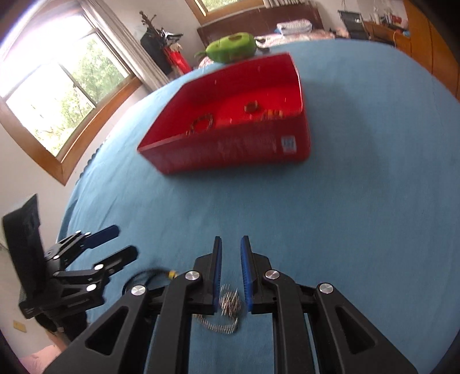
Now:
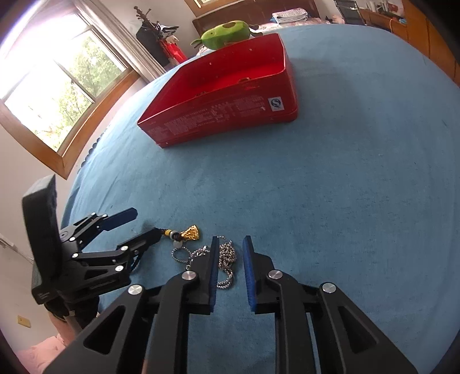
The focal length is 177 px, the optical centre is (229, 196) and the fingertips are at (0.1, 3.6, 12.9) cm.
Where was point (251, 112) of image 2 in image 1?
[260, 151]
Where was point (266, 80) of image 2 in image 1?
[282, 120]
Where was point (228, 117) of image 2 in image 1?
[236, 154]
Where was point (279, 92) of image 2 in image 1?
[293, 130]
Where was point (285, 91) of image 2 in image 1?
[300, 131]
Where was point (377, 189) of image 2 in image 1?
[384, 242]
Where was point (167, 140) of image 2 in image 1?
[168, 169]
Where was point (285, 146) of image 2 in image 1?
[295, 191]
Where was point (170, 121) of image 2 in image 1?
[172, 151]
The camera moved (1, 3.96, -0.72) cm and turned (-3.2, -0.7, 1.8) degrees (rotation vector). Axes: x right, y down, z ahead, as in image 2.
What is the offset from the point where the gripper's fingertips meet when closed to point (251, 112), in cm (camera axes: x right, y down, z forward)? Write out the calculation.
Same point in image 1: (260, 151)
Lens distortion: too large to triangulate
Depth by eye ≈ 20.2 cm
Right of the camera ≈ 2.6 cm
Down from the camera ≈ -10.4 cm
Offset = (right, down, depth) − fingertips = (2.6, -10.4, 20.2) − (0.1, 3.6, 12.9) = (2.5, -14.0, 7.3) cm
Is that point where the fingertips would close? no
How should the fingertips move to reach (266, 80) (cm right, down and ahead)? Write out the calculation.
Same point in image 1: (282, 120)
Lens distortion: too large to triangulate
Depth by eye ≈ 15.6 cm
Right of the camera ≈ 3.9 cm
Down from the camera ≈ -12.3 cm
Offset = (right, down, depth) − fingertips = (3.9, -12.3, 15.6) − (0.1, 3.6, 12.9) = (3.8, -15.9, 2.7) cm
Is that point where the fingertips would close? no
